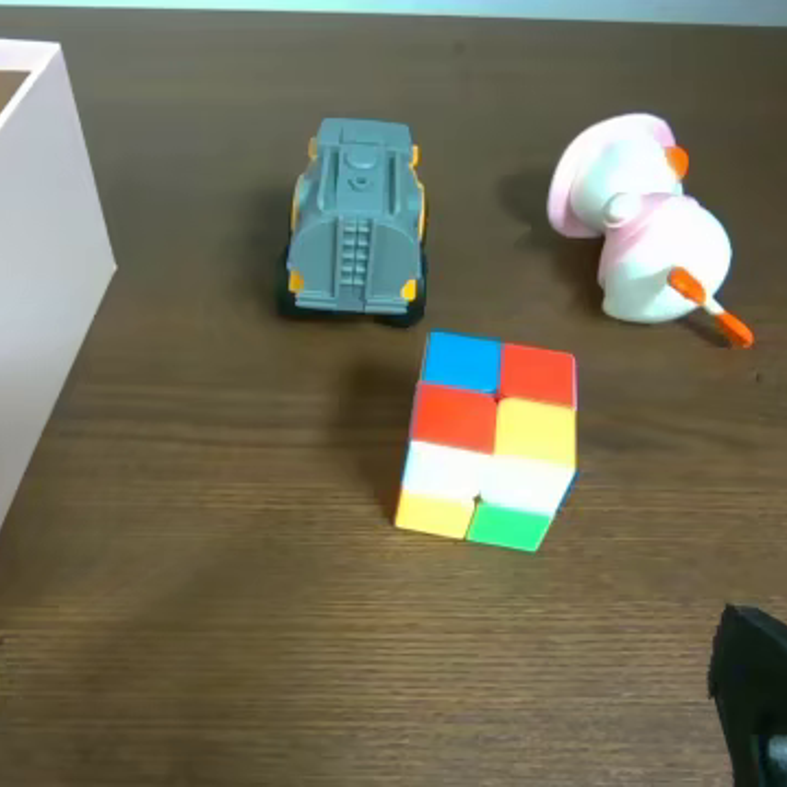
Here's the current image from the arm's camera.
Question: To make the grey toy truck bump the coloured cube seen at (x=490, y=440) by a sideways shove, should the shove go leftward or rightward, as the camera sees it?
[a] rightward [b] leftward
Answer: a

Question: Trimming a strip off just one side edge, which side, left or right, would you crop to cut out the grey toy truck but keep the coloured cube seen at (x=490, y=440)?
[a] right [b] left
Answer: b

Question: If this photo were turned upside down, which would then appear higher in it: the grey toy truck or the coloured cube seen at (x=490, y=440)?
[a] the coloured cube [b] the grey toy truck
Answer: a

